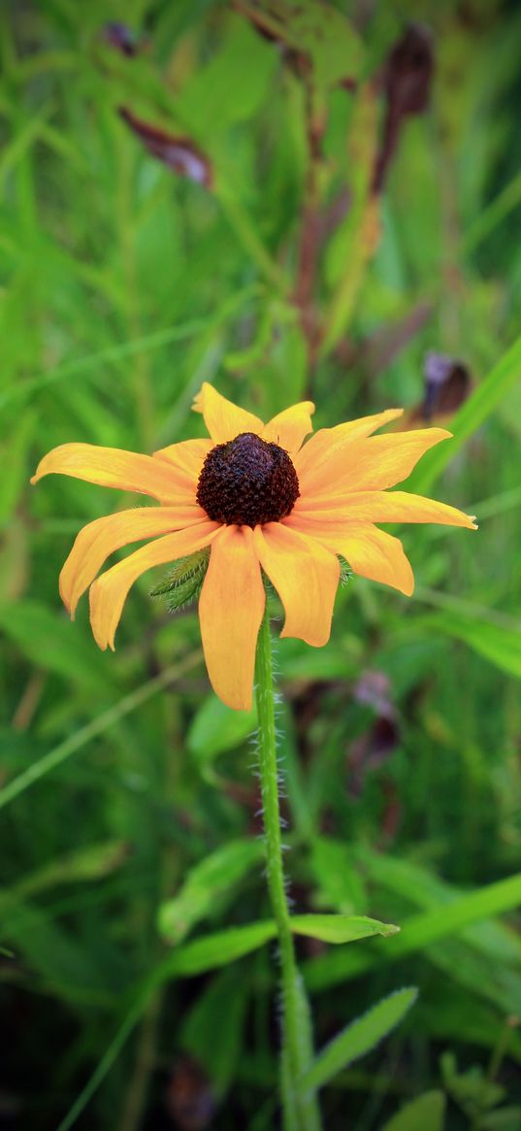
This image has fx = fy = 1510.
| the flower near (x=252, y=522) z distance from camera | 9.5 inches |
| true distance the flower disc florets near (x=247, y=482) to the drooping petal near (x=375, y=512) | 0.9 inches |
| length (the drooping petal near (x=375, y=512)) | 1.1 inches |
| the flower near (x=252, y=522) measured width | 2.5 inches |
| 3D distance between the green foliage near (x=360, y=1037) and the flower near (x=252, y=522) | 4.0 inches |
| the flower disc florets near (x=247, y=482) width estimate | 0.6 inches |
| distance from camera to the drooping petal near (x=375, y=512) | 9.1 inches |
